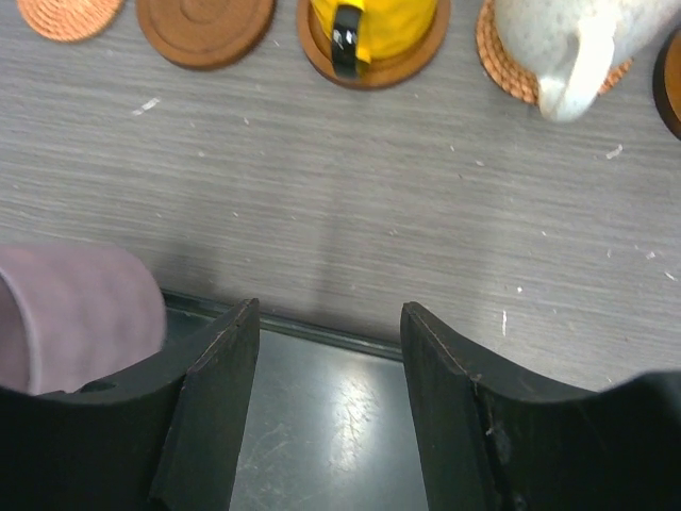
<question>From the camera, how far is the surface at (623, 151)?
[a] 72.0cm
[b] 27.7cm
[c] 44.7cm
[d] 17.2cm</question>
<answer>[b] 27.7cm</answer>
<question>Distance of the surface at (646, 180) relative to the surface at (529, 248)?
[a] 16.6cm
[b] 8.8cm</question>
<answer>[b] 8.8cm</answer>
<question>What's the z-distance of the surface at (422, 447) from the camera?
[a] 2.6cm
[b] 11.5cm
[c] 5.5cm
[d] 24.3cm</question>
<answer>[b] 11.5cm</answer>
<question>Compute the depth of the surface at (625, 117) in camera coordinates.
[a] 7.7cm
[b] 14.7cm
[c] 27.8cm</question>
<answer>[c] 27.8cm</answer>
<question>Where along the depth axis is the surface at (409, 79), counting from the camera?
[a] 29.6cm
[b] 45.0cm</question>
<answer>[a] 29.6cm</answer>
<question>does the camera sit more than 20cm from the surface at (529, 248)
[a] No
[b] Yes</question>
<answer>[b] Yes</answer>
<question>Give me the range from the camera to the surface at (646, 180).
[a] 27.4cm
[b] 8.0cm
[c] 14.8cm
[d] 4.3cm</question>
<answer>[a] 27.4cm</answer>
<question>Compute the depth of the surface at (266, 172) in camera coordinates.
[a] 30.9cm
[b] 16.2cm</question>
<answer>[a] 30.9cm</answer>
